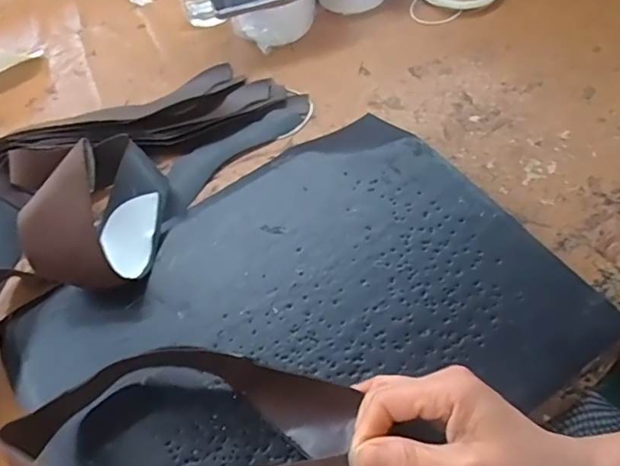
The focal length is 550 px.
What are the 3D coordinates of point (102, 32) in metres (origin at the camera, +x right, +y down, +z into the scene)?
(-0.280, -0.271, 0.729)

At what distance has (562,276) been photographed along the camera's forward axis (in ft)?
1.44

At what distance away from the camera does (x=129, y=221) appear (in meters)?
0.50

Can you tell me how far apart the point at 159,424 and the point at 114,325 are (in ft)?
0.32

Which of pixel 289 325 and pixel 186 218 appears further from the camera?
pixel 186 218

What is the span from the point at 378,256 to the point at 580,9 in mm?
417

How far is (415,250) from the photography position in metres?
0.47

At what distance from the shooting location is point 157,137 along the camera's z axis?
0.58 meters

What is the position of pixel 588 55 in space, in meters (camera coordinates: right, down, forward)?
(0.307, -0.196, 0.602)

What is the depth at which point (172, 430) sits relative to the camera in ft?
1.35

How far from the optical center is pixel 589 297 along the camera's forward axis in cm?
42.3

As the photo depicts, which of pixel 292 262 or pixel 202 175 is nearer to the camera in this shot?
pixel 292 262

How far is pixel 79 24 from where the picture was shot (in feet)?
2.58

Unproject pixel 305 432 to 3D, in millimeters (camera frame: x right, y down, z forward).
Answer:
(-4, 136, 384)

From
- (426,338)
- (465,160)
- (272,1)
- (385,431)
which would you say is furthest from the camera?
(272,1)

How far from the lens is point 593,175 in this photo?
510 mm

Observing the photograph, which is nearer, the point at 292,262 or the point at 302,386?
the point at 302,386

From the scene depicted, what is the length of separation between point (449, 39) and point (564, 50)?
12.5 centimetres

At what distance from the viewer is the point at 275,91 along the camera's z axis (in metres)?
0.62

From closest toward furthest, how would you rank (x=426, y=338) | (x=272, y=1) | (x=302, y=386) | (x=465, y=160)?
(x=302, y=386), (x=426, y=338), (x=465, y=160), (x=272, y=1)

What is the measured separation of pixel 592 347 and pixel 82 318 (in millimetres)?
404

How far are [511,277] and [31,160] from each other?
453 mm

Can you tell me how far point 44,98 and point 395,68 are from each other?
0.43 metres
